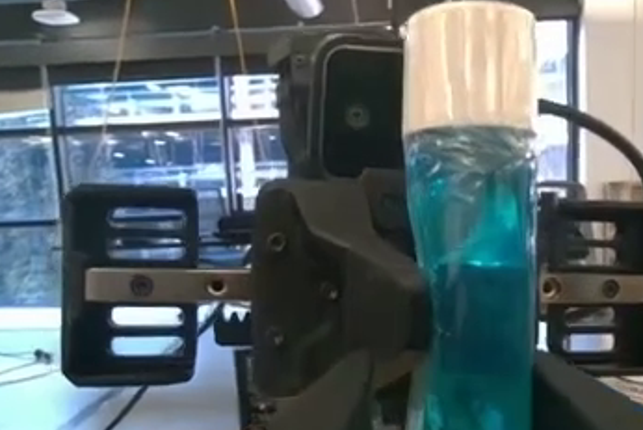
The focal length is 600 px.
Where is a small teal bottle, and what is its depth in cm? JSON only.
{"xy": [469, 38], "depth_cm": 9.4}
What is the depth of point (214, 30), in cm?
470.5
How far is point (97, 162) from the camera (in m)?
4.866
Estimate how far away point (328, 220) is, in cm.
15.0
